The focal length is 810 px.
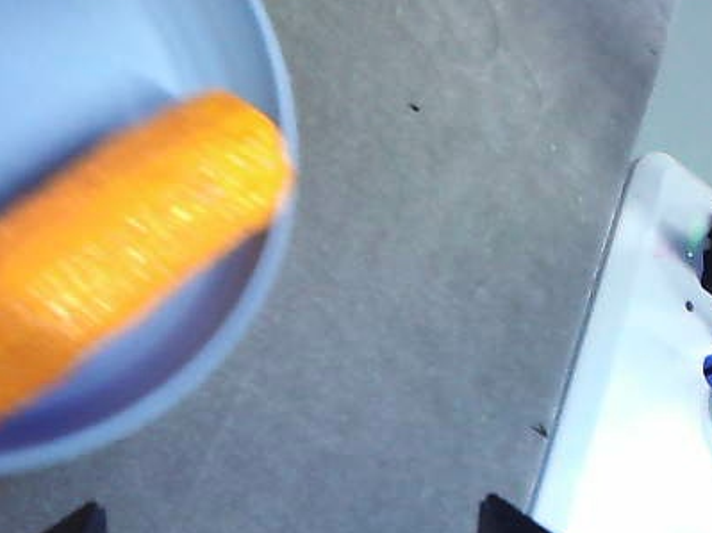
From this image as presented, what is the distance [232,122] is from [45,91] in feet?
0.205

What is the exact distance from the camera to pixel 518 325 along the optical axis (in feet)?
1.276

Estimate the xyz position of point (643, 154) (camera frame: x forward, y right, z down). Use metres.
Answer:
(0.471, 0.159, -0.062)

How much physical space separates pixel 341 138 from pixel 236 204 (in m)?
0.130

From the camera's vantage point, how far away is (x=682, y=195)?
18.72 inches

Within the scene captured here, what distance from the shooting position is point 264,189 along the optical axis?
9.96 inches

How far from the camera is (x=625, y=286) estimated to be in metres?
0.432

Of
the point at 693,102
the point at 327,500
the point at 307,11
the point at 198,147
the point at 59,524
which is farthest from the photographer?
the point at 693,102

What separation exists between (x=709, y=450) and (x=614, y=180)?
14.9cm

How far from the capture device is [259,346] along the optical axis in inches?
12.45

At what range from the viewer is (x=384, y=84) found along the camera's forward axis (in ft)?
1.272

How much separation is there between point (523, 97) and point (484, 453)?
18.8 centimetres

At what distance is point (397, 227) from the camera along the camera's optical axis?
1.209 feet

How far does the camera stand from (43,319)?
21.3 centimetres

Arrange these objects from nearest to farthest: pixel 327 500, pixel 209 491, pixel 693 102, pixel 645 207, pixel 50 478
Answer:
pixel 50 478 → pixel 209 491 → pixel 327 500 → pixel 645 207 → pixel 693 102

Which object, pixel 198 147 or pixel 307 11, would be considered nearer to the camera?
pixel 198 147

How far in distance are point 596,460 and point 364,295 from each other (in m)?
0.141

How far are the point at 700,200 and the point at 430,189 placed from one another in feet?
0.610

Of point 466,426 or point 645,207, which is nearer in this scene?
point 466,426

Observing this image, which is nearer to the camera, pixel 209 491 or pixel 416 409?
pixel 209 491

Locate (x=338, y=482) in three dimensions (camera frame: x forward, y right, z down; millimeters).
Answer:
(318, -7, 86)

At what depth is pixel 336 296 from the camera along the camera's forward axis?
341mm

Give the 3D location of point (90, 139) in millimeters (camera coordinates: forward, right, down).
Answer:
(260, -86, -41)
